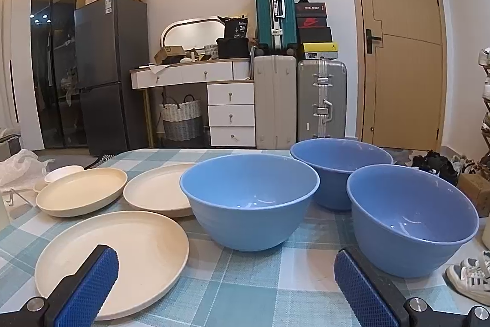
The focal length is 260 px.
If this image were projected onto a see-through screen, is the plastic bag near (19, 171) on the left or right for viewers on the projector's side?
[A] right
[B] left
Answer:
B
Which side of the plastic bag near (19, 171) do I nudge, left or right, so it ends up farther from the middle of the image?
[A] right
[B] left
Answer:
A
